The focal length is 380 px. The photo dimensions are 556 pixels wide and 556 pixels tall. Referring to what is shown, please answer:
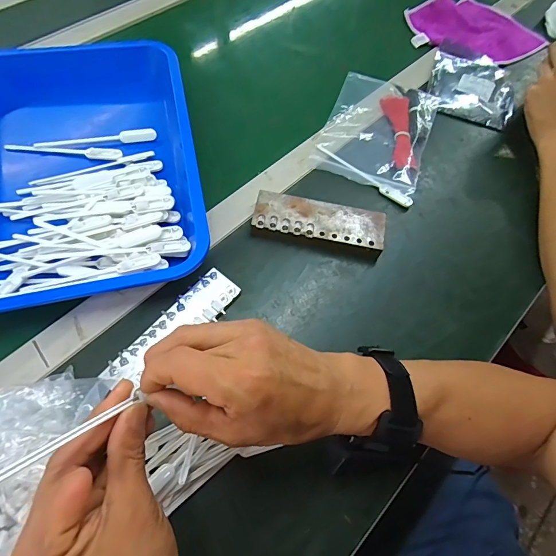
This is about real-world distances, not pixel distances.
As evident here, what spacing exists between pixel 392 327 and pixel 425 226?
143mm

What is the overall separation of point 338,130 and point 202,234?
0.260 metres

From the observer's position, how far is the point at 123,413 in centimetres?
24.0

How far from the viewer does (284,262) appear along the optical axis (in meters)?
0.425

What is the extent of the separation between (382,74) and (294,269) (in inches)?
13.75

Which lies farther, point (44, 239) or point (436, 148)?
point (436, 148)

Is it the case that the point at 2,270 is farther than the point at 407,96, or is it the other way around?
the point at 407,96

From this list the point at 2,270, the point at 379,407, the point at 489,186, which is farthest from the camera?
the point at 489,186

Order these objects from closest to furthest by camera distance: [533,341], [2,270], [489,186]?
[2,270] → [489,186] → [533,341]

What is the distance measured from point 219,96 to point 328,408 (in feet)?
1.557

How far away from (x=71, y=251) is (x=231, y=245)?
163 mm

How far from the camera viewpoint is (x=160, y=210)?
1.358 feet

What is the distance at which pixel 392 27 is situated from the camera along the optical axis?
628 mm

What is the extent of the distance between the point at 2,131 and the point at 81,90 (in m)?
0.124

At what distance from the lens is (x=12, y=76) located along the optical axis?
490 mm

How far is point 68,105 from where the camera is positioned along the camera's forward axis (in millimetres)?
543

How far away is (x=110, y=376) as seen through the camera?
1.135 ft

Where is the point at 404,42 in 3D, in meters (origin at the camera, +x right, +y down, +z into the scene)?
(0.206, -0.382, 0.609)

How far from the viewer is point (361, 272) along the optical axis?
426 millimetres

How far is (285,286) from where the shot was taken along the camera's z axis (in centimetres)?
41.2

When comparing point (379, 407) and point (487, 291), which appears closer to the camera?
point (379, 407)

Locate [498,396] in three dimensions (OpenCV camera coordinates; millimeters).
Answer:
(182, 98, 310)

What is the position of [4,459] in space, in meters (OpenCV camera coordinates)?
(-0.180, 0.120, 0.247)
